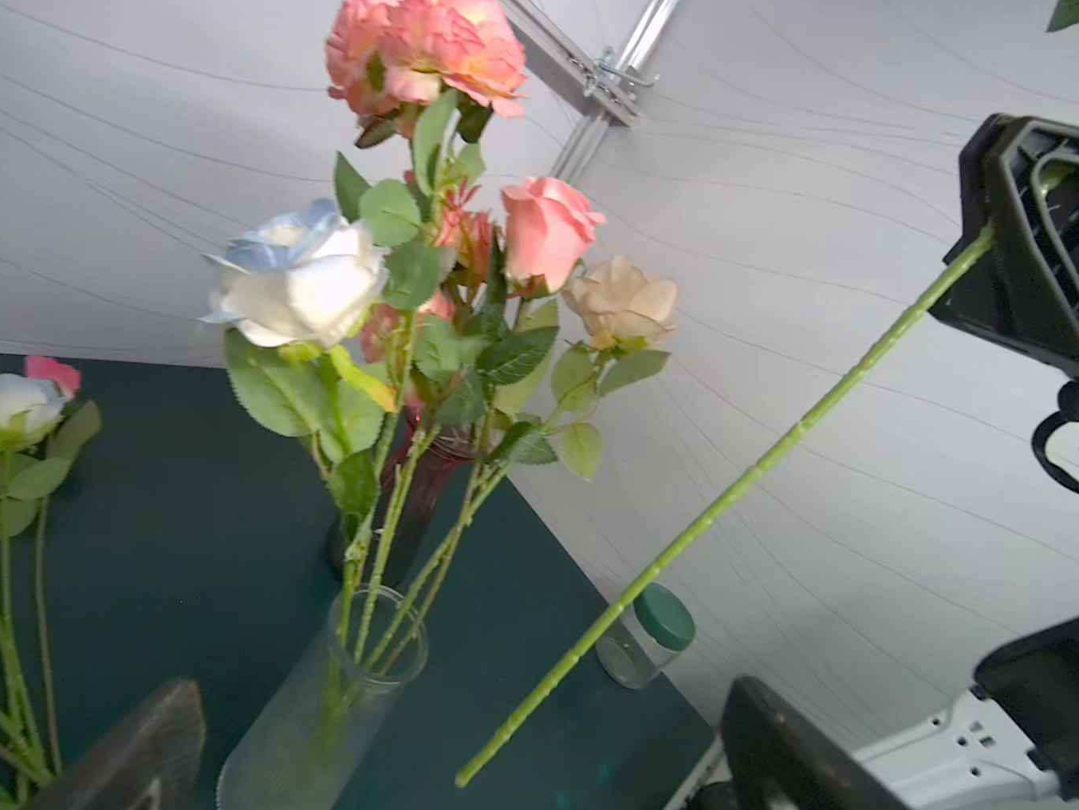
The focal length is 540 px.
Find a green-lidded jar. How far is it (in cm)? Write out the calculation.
Pixel: (651, 634)
Opposite edges: (611, 677), (681, 602)
Size in pixels = sqrt((681 - 611)^2 + (677 - 602)^2) = 103 px
Actual size: about 13.0 cm
Distance = focal length * actual size / size in pixels = 540 * 13.0 / 103 = 68.2 cm
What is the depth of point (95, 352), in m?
0.67
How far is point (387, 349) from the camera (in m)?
0.30
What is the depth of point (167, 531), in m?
0.53
